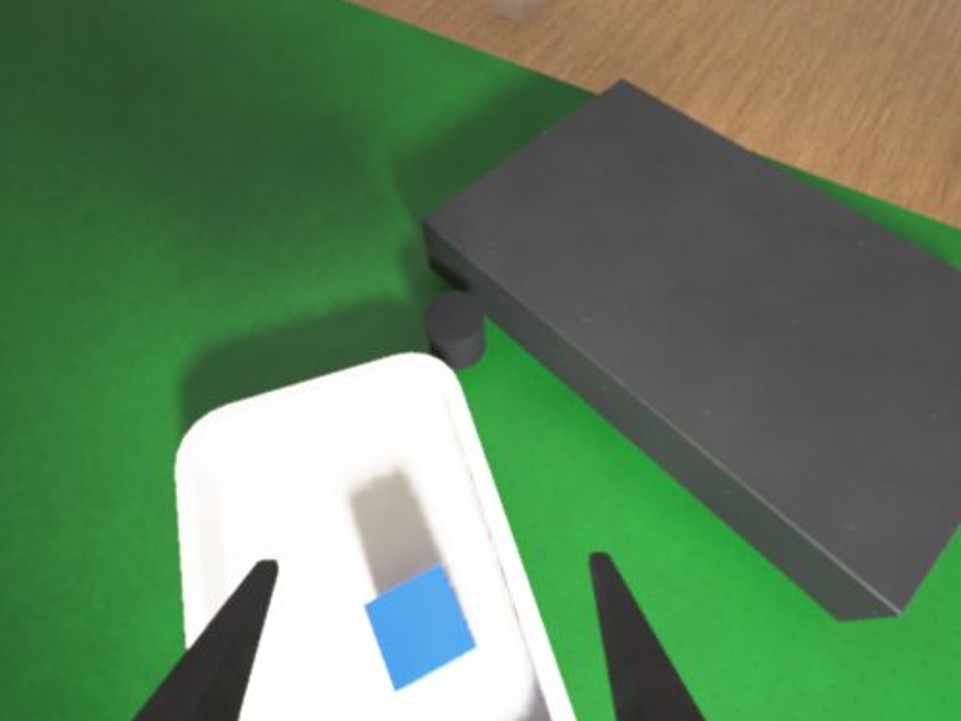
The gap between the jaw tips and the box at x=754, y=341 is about 6.5 inches.
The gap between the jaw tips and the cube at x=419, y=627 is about 2.8 inches.
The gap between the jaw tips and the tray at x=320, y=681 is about 4.5 inches.
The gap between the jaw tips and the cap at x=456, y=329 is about 5.2 inches.
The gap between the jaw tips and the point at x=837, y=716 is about 6.8 inches.
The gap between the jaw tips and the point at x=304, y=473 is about 5.2 inches.
